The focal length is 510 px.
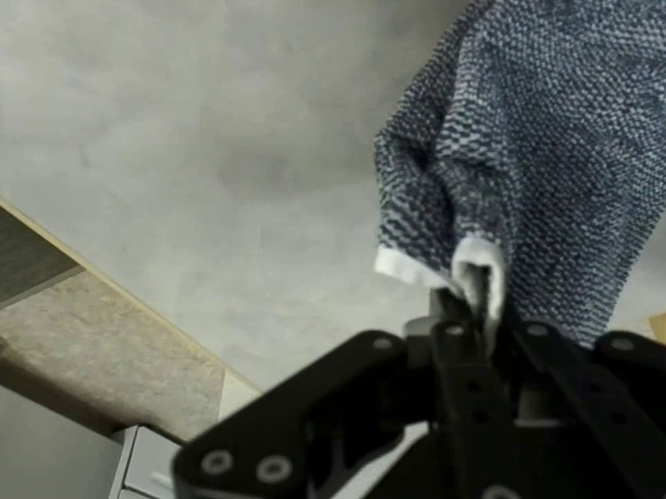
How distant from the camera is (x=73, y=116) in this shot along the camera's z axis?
310 mm

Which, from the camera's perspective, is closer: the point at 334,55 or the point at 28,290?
the point at 334,55

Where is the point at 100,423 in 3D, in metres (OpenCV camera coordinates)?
(-0.962, 0.725, 2.216)

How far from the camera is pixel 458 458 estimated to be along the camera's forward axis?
75 millimetres

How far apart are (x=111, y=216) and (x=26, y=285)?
146.5 cm

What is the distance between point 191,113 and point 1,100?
0.337ft

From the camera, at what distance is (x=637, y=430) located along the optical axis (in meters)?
0.081

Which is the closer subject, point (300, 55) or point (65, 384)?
point (300, 55)

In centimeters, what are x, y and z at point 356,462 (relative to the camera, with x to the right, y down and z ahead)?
(0.5, 4.7, 11.3)

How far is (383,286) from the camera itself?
41.2cm

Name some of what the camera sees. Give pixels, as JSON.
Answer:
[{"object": "white hem", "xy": [408, 266]}]

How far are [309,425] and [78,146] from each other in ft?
0.951

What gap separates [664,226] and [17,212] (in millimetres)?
461

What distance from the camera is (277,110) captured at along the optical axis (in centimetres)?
30.2

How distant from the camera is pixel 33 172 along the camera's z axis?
13.41 inches

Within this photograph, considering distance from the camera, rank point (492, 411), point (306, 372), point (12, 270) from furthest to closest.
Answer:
1. point (12, 270)
2. point (306, 372)
3. point (492, 411)

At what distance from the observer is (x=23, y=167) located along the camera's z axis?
337 mm

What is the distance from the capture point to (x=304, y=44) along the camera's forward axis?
0.274m
